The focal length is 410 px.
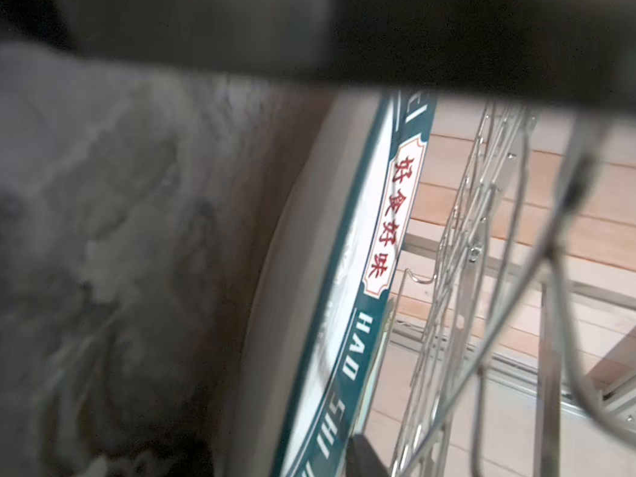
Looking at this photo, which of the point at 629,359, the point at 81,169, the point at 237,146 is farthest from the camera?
the point at 629,359

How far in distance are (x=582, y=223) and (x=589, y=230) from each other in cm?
1.2

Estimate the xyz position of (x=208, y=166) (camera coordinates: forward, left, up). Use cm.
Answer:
(6.6, 1.8, 1.1)

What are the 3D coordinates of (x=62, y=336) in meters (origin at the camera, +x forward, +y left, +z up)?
(0.045, 0.030, -0.011)

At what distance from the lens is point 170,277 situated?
6.4 cm

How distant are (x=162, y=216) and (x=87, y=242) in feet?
0.045

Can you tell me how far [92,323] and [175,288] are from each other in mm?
17

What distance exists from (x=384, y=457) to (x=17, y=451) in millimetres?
731

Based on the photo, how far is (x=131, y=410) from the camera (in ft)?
0.210

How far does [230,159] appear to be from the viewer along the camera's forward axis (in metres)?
0.071

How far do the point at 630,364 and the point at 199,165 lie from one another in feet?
2.493

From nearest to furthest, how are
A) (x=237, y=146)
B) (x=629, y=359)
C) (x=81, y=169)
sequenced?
(x=81, y=169) < (x=237, y=146) < (x=629, y=359)

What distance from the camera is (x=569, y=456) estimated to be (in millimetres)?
703

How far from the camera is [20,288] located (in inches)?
1.51

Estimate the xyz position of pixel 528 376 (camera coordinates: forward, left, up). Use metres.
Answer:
(0.745, -0.353, -0.219)

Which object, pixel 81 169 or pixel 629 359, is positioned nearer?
pixel 81 169

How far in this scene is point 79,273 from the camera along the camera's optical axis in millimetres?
45

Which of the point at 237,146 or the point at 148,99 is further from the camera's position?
the point at 237,146

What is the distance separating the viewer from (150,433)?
0.237 feet

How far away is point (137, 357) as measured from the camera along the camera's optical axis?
0.061 m

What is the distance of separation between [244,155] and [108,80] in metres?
0.036

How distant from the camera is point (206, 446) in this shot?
8.9 cm
